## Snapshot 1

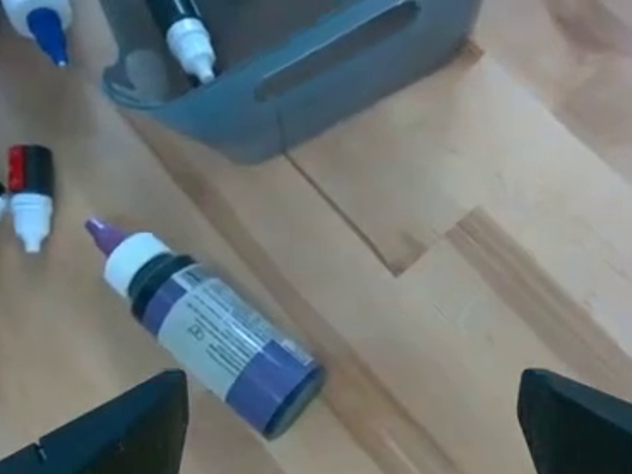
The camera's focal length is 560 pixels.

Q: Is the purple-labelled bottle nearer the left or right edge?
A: Left
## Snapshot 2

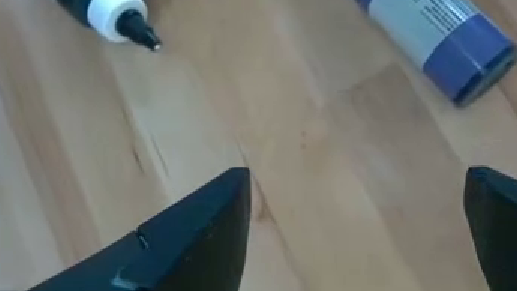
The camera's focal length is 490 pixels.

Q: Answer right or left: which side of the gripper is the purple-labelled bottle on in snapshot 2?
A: Right
